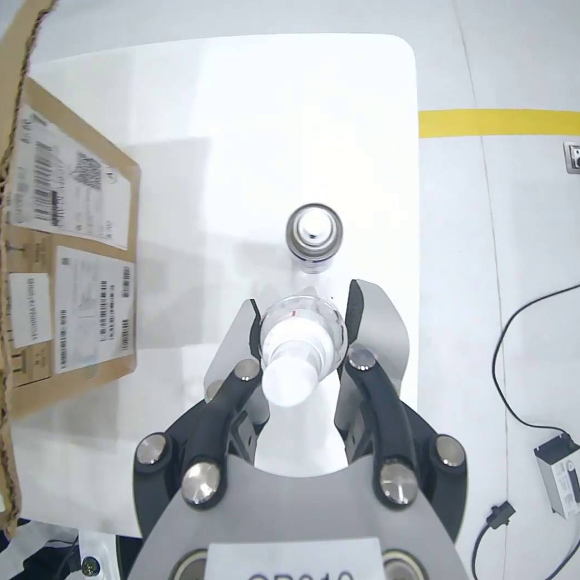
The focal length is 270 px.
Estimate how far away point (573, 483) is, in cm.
74.8
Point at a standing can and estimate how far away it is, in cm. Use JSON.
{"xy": [313, 234], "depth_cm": 17.9}
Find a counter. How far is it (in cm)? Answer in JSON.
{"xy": [215, 181], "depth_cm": 29.0}
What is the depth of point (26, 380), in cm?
16.0
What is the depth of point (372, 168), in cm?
28.6
